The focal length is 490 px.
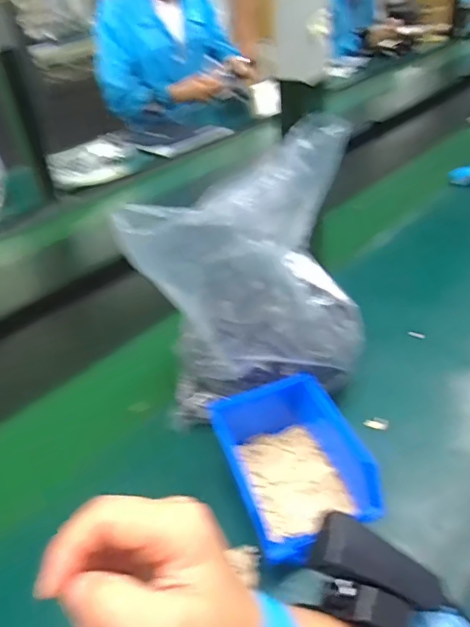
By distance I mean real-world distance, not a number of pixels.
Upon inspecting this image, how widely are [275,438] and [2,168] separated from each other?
2.973 feet

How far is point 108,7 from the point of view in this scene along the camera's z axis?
144.5 cm

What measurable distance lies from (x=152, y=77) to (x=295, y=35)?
1.196m

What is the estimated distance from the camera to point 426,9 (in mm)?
2205

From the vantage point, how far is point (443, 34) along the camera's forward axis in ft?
7.211

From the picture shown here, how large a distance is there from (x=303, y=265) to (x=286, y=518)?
9.92 inches

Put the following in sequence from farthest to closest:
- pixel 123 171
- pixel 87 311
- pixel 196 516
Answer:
pixel 123 171, pixel 87 311, pixel 196 516

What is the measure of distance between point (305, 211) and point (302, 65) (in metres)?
0.143

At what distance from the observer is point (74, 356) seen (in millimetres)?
935

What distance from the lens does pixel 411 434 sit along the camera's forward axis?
52.6 centimetres

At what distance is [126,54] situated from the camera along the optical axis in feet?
4.924

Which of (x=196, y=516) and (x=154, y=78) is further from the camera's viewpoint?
(x=154, y=78)

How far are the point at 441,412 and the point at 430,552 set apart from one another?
18.2cm

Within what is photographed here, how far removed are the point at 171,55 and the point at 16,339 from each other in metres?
1.111

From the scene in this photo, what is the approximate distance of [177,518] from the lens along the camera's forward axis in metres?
0.215

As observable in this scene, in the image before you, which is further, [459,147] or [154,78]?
[154,78]

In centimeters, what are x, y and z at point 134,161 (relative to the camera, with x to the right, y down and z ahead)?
(-26.6, -40.3, 129.5)

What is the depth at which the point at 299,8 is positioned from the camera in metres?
0.459

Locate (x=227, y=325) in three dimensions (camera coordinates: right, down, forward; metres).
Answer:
(-0.008, 0.013, 0.508)

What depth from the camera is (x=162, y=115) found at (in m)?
1.598

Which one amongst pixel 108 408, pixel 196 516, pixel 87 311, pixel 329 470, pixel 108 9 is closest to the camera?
pixel 196 516

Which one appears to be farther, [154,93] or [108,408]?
[154,93]

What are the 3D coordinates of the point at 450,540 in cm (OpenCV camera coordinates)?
(18.5, 19.4, 41.9)
